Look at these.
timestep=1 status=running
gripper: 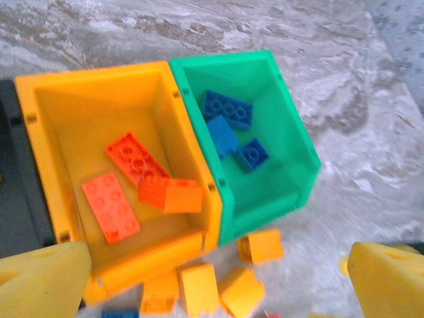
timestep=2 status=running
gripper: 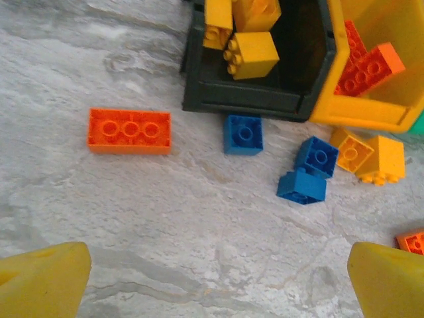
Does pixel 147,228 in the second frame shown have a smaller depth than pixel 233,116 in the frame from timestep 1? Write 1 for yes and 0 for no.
1
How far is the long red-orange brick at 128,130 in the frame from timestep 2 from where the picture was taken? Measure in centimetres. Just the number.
21.2
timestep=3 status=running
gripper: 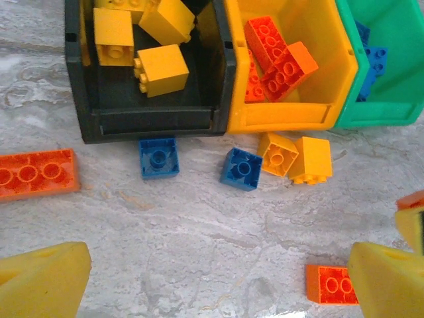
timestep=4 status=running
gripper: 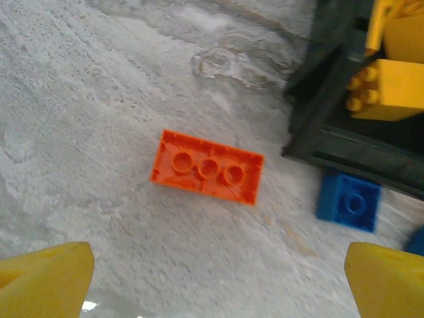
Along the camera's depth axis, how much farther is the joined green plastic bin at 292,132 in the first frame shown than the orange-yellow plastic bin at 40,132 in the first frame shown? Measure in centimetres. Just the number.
9.9
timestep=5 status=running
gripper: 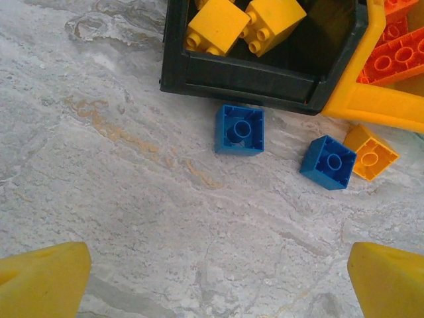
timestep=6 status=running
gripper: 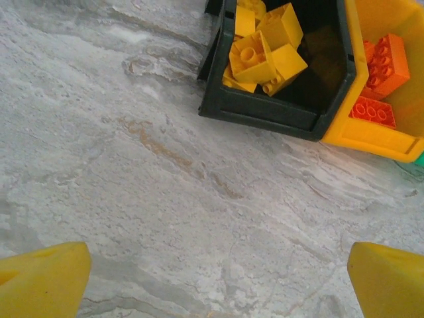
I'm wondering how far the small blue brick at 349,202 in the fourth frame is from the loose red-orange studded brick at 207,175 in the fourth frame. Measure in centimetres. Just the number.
9.5
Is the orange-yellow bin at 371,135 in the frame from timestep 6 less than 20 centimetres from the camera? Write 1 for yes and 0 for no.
0
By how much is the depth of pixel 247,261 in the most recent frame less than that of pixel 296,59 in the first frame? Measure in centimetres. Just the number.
19.9
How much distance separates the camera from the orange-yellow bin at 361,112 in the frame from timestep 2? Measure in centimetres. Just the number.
25.2
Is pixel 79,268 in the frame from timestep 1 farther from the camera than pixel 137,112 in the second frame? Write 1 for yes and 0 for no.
0
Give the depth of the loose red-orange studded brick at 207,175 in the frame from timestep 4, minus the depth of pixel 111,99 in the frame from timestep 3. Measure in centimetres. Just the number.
-8.9
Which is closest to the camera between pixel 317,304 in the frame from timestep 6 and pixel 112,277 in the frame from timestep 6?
pixel 112,277 in the frame from timestep 6
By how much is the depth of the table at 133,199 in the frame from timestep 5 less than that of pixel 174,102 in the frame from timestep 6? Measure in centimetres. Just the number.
6.4
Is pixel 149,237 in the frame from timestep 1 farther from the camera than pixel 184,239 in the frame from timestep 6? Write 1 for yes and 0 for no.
1
